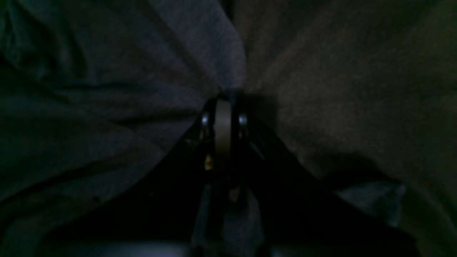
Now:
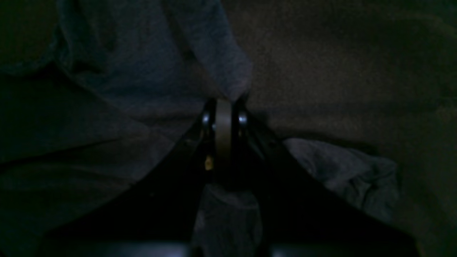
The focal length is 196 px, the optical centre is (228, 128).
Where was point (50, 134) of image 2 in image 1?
out of view
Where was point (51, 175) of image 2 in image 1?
out of view
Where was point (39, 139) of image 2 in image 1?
out of view
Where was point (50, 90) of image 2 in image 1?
out of view
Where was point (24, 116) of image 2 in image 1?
out of view
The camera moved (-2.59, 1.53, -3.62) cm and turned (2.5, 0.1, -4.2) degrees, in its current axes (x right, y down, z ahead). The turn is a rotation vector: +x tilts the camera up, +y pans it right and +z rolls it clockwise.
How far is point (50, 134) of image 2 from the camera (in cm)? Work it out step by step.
In image 1: out of view, so can't triangulate
Estimated depth ≈ 13.4 cm
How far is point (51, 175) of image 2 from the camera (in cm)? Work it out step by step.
In image 1: out of view, so can't triangulate
Estimated depth ≈ 13.5 cm
